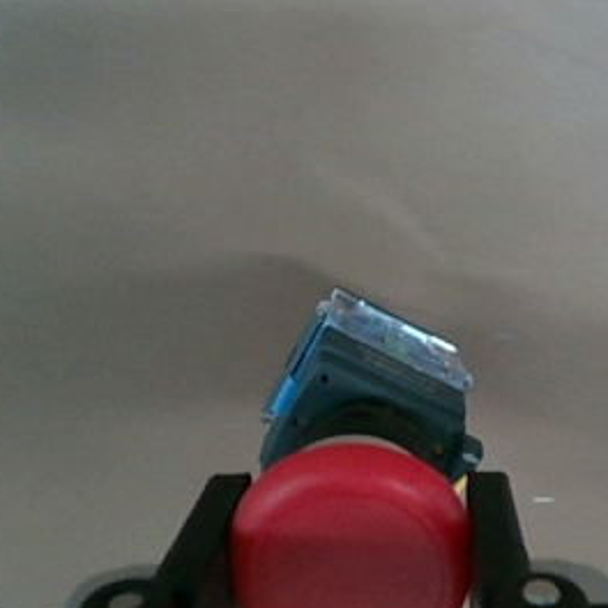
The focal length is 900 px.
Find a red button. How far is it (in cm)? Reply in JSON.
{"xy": [348, 563], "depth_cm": 13.4}
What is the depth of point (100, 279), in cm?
24.1
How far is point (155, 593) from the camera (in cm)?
11.8
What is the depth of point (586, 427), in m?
0.247
